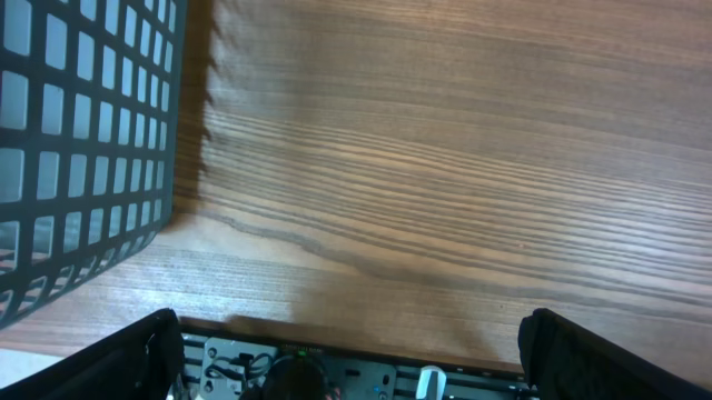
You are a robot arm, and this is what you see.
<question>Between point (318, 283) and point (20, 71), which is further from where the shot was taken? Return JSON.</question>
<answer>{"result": "point (318, 283)"}</answer>
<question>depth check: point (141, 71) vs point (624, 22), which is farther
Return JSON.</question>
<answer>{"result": "point (624, 22)"}</answer>
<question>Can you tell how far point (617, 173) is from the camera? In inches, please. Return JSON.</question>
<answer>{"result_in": 14.9}</answer>
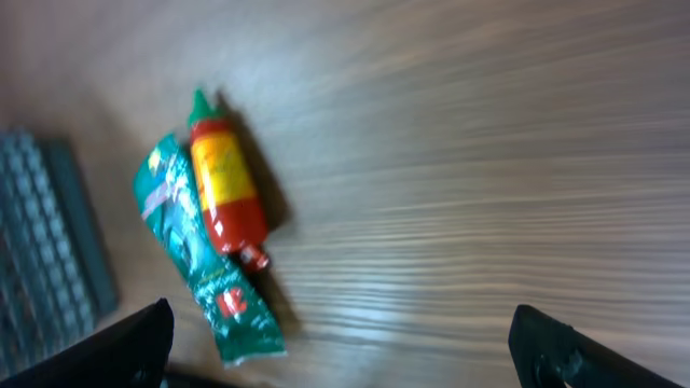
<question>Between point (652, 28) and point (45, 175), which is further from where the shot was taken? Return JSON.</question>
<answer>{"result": "point (45, 175)"}</answer>
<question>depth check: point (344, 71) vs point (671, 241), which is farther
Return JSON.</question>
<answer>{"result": "point (344, 71)"}</answer>
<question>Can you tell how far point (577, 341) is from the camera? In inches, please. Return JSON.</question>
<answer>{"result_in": 2.8}</answer>
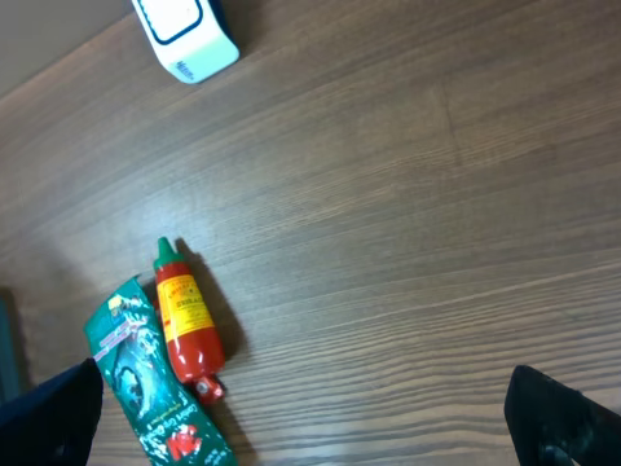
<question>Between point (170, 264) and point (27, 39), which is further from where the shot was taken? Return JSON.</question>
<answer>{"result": "point (27, 39)"}</answer>
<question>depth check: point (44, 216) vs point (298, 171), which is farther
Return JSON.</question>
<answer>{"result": "point (44, 216)"}</answer>
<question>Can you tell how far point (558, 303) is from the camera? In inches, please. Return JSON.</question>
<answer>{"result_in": 15.6}</answer>
